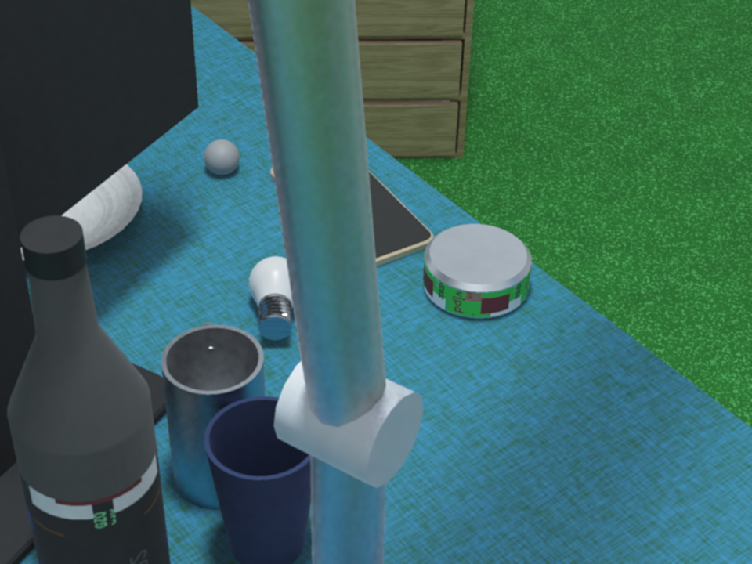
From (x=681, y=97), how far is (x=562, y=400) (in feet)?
5.972

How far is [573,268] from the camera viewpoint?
230.7 cm

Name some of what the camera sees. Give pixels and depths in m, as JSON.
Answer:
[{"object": "bulb", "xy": [272, 298], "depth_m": 1.055}, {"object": "mug", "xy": [194, 410], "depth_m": 0.876}]

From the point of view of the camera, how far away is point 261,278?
106.9 centimetres

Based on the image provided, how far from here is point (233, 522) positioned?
86.8cm

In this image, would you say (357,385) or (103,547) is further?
(103,547)

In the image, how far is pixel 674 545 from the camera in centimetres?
91.8

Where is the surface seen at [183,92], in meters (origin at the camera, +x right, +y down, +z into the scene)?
(-0.143, -0.140, 1.031)

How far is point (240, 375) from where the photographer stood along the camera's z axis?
936 millimetres

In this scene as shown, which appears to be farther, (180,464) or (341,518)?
(180,464)

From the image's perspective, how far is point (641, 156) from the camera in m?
2.565

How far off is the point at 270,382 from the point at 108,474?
0.996ft

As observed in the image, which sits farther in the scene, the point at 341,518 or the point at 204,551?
the point at 204,551

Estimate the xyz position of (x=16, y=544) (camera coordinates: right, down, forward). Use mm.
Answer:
(-232, 169, 897)

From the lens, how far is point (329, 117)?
55.9 centimetres

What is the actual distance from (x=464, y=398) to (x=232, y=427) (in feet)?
0.694

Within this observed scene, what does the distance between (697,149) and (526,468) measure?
5.681 feet

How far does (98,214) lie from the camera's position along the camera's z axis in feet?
3.869
